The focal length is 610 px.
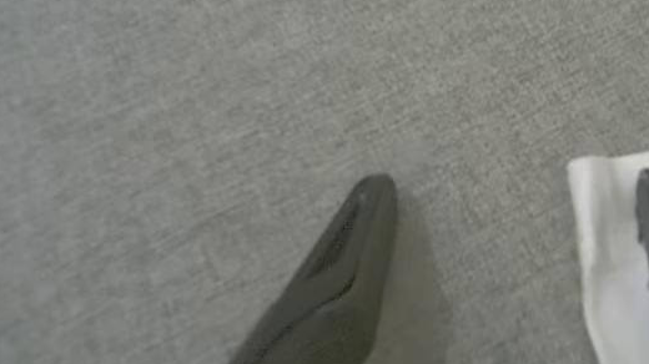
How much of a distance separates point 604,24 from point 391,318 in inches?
2.50

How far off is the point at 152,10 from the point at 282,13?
26mm

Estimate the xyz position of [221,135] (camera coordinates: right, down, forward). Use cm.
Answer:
(-1.7, -0.8, 11.6)

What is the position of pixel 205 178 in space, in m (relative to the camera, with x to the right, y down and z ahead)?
(-0.019, -0.001, 0.115)

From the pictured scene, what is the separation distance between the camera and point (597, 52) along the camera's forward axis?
9.9cm

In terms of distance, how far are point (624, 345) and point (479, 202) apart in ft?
0.106

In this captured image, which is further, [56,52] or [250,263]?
[56,52]

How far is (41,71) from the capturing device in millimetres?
131

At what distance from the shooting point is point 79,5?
0.440ft

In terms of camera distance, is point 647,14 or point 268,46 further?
point 268,46

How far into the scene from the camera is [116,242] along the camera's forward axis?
0.116m

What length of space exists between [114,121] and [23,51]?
0.026 meters

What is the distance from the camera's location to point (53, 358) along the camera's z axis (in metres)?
0.114

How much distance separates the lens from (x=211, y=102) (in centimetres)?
11.9

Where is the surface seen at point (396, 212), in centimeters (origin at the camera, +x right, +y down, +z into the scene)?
(1.1, 0.5, 10.0)

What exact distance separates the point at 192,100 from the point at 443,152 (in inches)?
1.84

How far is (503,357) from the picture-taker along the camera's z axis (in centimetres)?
9.2

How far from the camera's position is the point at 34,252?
0.121 metres

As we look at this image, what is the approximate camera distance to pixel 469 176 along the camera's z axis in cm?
10.1

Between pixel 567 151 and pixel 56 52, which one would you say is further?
pixel 56 52
